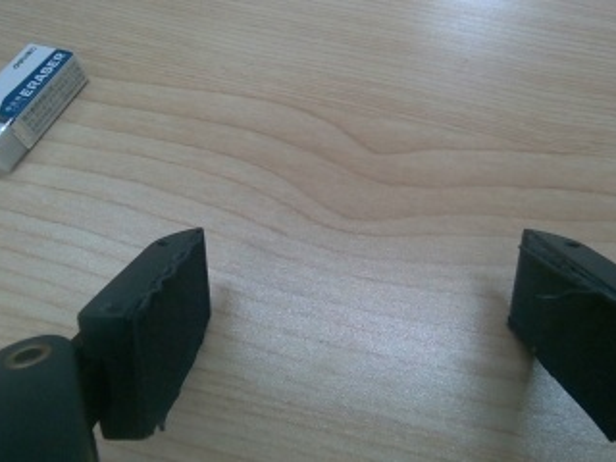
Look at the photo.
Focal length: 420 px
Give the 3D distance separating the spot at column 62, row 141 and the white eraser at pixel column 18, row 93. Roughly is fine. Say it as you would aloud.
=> Eighteen millimetres
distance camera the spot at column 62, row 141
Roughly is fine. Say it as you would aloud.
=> One hundred thirty-four millimetres
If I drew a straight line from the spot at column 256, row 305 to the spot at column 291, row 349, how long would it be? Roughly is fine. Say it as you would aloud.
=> Fourteen millimetres
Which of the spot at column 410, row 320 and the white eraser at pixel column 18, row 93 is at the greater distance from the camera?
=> The white eraser at pixel column 18, row 93
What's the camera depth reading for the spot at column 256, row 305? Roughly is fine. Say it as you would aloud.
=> One hundred six millimetres
